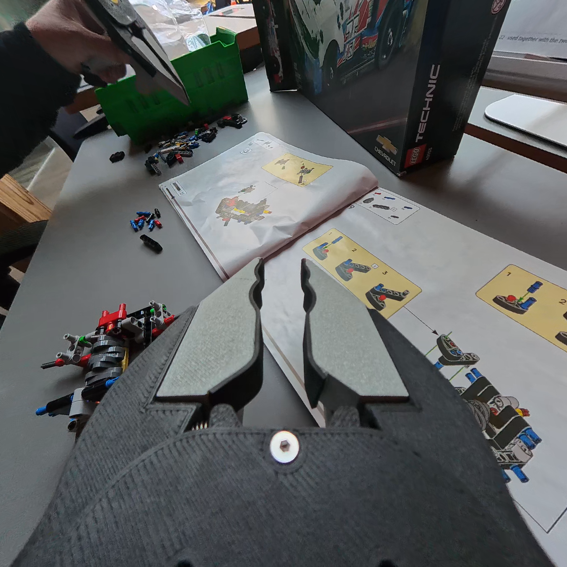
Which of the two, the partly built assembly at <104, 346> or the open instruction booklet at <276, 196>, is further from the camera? The open instruction booklet.
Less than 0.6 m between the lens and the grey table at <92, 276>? Yep.
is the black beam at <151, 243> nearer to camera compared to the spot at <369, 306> Nope.
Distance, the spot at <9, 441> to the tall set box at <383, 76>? 45.2 cm.
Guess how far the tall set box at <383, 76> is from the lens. 23.3 cm.
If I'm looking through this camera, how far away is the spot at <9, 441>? 18.5 cm.
